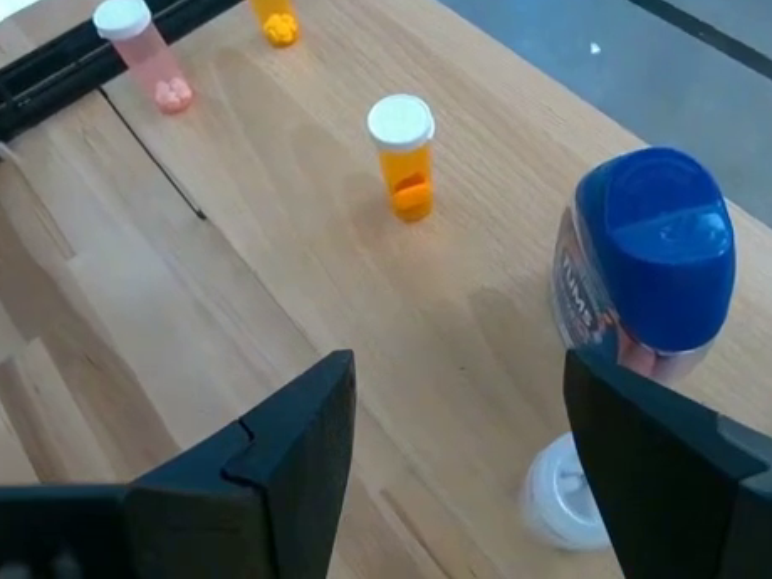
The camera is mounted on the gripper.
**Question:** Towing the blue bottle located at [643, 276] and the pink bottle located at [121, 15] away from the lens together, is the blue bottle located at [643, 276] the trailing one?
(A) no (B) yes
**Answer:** (B)

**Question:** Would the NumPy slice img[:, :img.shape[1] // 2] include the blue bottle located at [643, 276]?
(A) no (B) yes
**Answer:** (A)

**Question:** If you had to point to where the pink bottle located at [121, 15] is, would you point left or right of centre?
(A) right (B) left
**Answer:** (B)

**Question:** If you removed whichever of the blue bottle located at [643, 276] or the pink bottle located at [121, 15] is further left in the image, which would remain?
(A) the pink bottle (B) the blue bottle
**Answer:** (B)

